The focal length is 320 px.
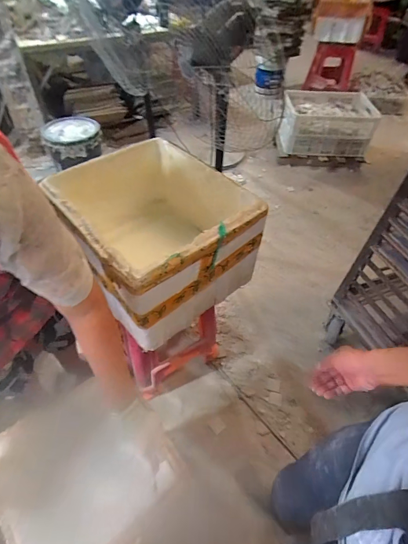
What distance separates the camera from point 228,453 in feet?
3.61

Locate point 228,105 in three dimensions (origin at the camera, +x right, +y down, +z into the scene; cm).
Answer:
(8.3, -57.2, 111.8)

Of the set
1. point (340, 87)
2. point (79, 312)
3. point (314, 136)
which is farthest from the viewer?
point (340, 87)

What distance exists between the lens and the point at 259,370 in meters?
1.30

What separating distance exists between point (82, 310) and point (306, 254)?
4.606 feet

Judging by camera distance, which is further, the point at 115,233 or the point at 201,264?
the point at 115,233

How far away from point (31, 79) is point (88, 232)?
6.518 feet

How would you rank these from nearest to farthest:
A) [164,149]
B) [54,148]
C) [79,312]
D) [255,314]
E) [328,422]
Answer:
[79,312] < [164,149] < [328,422] < [255,314] < [54,148]

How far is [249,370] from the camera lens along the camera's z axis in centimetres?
130.6

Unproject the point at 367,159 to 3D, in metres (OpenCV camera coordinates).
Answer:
(1.057, -0.727, 2.095)

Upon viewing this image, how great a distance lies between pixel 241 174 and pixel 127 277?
1.73 metres

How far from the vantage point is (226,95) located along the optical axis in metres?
1.07

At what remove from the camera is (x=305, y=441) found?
1143 millimetres

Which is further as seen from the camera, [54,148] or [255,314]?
[54,148]

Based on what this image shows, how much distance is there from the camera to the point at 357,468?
1.366 ft

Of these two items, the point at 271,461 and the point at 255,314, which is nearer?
the point at 271,461

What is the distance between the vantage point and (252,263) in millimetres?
890

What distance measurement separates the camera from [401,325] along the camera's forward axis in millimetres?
1120

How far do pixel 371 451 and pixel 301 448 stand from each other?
83.1 centimetres

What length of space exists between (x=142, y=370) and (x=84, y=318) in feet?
1.94

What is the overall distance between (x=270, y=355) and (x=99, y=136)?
157.8 centimetres

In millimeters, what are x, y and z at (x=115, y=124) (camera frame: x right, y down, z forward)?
(-721, -1195, 2631)

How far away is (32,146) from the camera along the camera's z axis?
2292 mm
